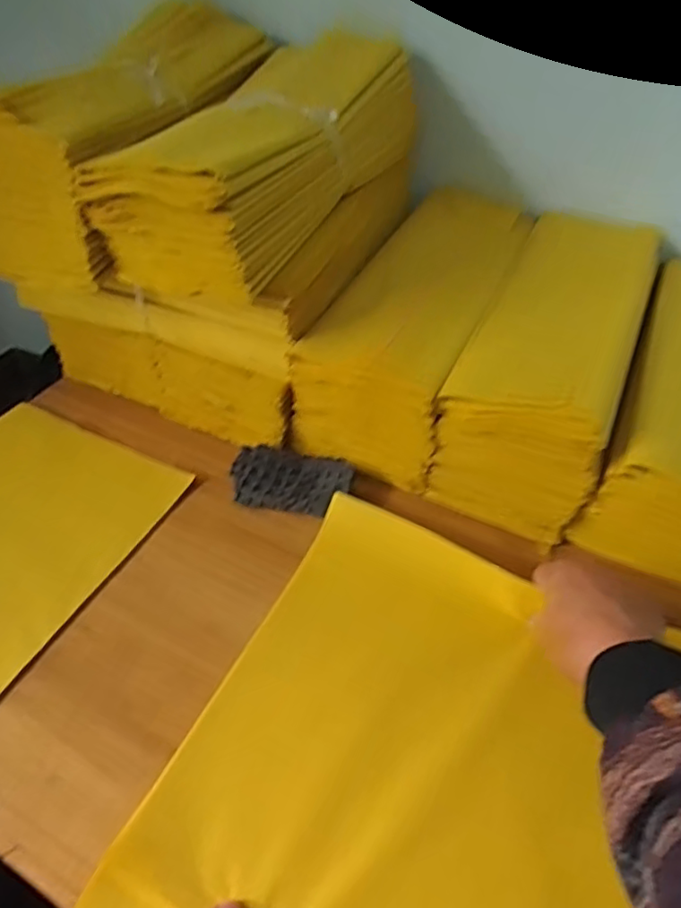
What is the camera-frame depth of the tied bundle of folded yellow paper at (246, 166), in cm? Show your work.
Edge pixels: (114, 285), (415, 106)
Real size across the line of sight ≈ 31.9 cm
Size in pixels = sqrt((415 - 114)^2 + (285 - 106)^2) = 350 px
Focal length ≈ 610 px
Depth = focal length * real size / size in pixels = 610 * 31.9 / 350 = 55.6 cm
